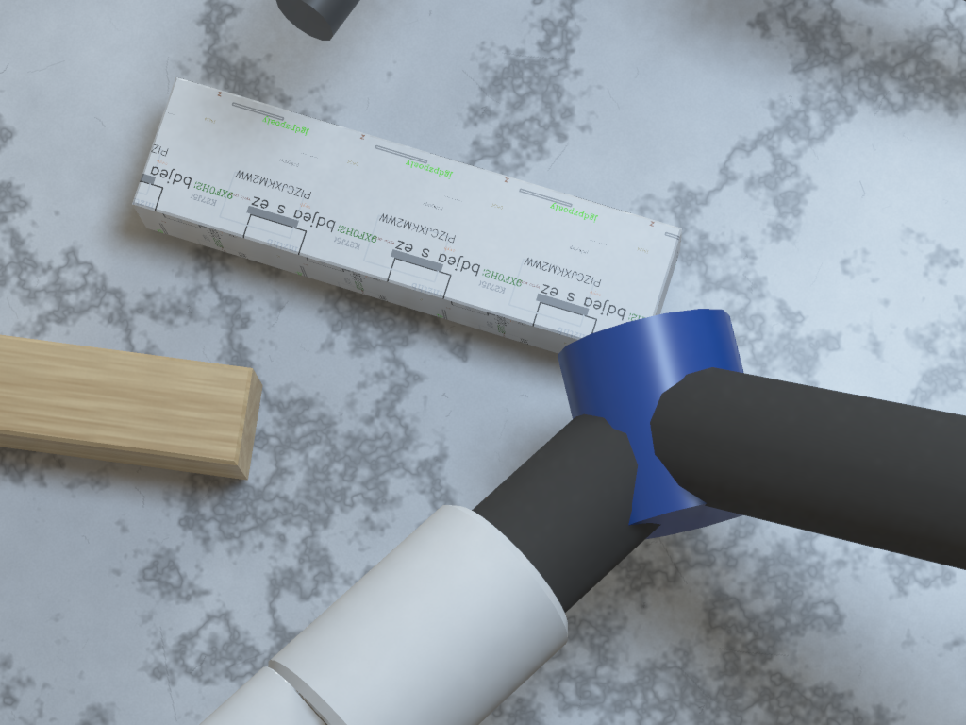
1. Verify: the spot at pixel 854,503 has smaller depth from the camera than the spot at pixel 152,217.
Yes
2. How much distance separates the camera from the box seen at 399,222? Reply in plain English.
The box seen at 399,222 is at a depth of 109 centimeters.
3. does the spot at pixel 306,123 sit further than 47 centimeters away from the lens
Yes
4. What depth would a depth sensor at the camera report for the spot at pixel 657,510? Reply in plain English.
Relative to the camera, the spot at pixel 657,510 sits at a depth of 99 centimeters.
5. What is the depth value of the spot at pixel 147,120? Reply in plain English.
The distance from the camera to the spot at pixel 147,120 comes out to 114 centimeters.
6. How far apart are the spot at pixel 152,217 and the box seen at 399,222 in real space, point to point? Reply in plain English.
A straight line from the spot at pixel 152,217 to the box seen at 399,222 would be 9 centimeters long.
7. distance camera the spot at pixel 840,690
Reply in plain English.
The estimated depth of the spot at pixel 840,690 from the camera is 109 centimeters.
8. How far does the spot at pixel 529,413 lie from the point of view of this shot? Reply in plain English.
Along the camera's viewing axis, the spot at pixel 529,413 is 111 centimeters out.
